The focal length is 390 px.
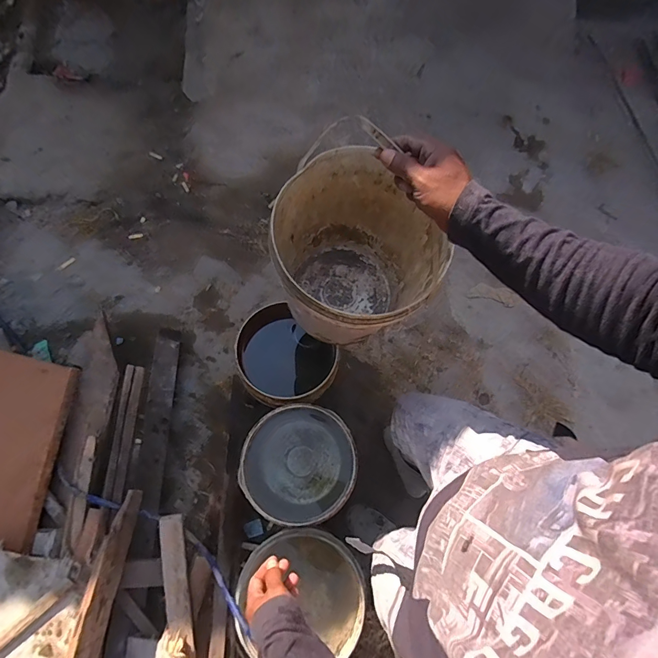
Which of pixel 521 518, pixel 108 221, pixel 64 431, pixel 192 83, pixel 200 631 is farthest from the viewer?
pixel 192 83

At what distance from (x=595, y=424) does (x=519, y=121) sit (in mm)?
1333

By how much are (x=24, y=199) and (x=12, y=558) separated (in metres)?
1.353

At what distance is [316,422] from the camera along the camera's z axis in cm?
129.2

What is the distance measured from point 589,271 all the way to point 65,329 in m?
1.669

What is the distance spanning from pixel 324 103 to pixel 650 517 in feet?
6.168

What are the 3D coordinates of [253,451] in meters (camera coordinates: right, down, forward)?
(-0.245, 0.395, 1.247)

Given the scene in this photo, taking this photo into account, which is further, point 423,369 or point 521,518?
point 423,369

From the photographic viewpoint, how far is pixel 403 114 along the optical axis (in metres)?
1.789

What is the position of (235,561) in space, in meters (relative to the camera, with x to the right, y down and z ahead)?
(-0.272, 0.677, 1.125)

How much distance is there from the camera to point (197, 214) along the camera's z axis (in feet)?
5.445

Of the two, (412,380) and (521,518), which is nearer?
(521,518)

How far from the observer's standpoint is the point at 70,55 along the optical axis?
1792mm

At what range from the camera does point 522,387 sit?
1.443 m

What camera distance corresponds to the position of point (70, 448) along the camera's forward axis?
114.8 cm

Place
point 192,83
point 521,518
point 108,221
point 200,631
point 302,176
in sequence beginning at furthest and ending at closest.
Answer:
point 192,83
point 108,221
point 200,631
point 302,176
point 521,518

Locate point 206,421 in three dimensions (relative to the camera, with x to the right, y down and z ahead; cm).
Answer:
(-43.3, 32.9, 136.7)

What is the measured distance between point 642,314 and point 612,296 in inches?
1.21

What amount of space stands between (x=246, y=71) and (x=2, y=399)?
5.198ft

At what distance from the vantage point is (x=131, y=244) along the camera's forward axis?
1591 millimetres

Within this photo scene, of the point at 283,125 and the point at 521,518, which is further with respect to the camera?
the point at 283,125

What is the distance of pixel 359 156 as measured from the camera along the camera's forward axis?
0.687 m

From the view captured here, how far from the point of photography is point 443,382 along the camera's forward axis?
4.773 feet
